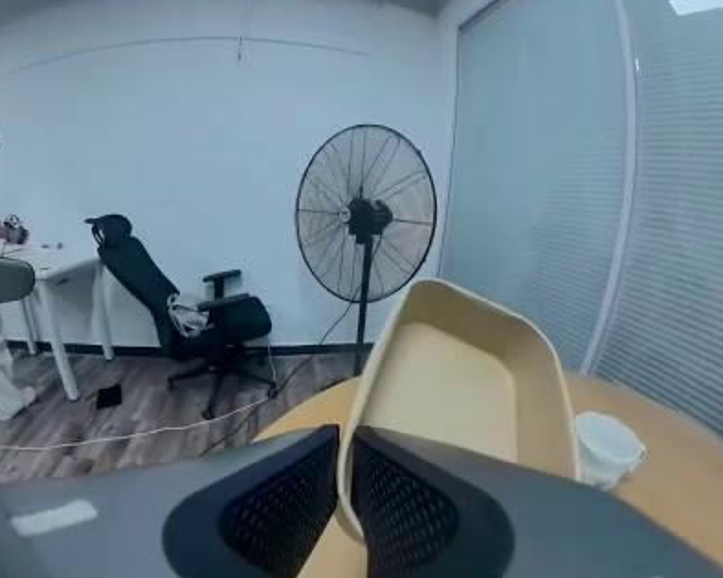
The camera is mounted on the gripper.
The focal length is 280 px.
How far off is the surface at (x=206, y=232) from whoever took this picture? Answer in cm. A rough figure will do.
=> 154
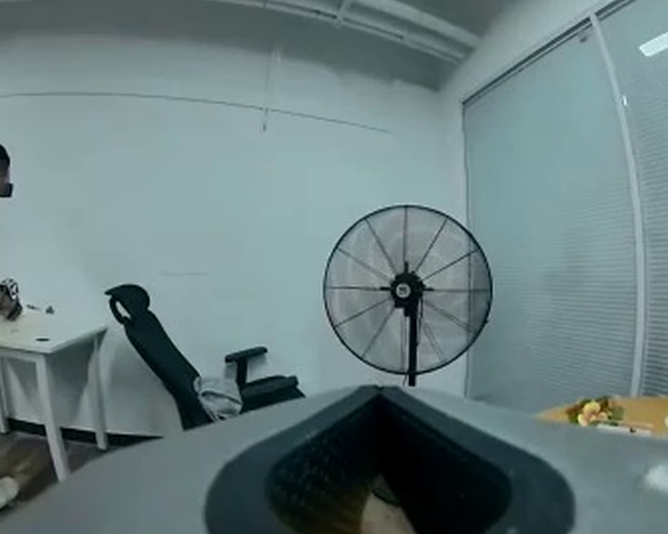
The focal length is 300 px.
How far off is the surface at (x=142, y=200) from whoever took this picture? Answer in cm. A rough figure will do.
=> 156
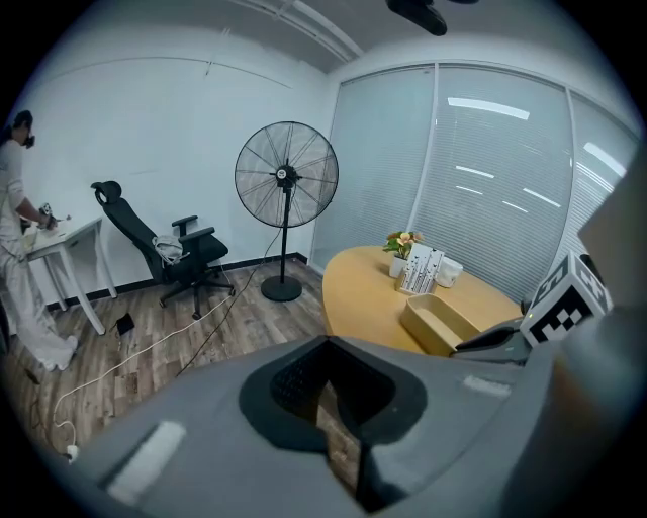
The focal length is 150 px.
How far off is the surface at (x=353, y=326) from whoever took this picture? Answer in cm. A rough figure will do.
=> 25
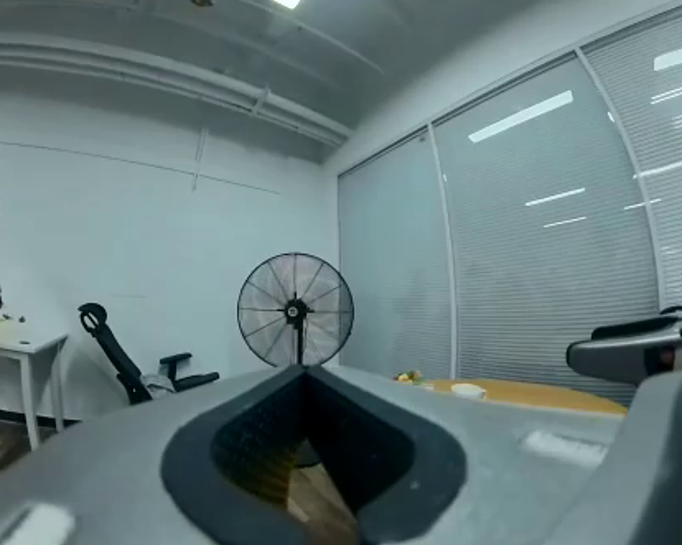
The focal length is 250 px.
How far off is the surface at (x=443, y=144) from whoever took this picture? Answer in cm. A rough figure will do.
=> 152
